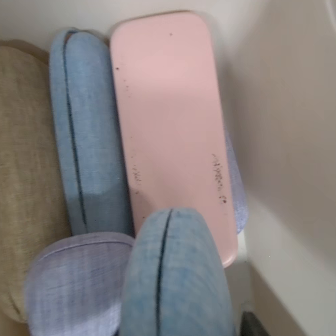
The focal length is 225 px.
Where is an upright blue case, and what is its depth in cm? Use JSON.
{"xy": [177, 305], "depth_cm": 6.4}
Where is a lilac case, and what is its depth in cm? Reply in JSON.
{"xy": [72, 297], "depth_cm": 10.8}
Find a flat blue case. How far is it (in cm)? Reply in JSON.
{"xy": [87, 131], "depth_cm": 13.5}
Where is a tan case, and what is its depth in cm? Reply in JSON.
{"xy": [10, 172], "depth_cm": 12.3}
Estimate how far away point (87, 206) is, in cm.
13.7
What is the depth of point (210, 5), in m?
0.15
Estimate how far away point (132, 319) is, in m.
0.06
